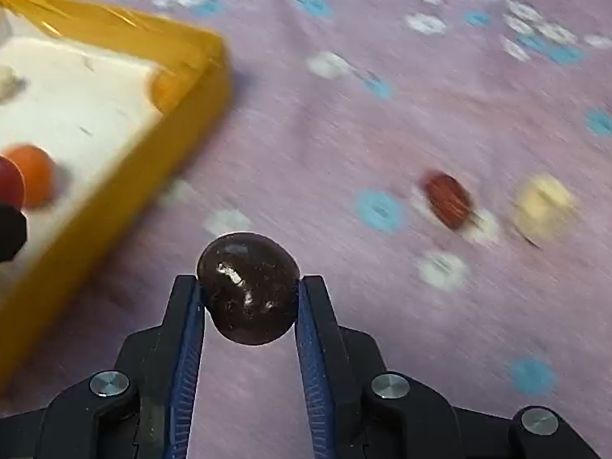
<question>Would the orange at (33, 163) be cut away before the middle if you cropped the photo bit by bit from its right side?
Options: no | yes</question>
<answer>no</answer>
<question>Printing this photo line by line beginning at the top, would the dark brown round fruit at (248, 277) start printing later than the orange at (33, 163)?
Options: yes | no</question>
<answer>yes</answer>
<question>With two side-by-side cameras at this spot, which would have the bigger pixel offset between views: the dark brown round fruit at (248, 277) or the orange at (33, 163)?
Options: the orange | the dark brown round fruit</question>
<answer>the dark brown round fruit</answer>
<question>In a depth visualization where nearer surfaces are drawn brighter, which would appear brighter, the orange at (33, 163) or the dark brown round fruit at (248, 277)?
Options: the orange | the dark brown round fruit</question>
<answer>the dark brown round fruit</answer>
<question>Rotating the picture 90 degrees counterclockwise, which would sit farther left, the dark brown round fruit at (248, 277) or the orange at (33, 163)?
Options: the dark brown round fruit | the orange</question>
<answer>the orange</answer>
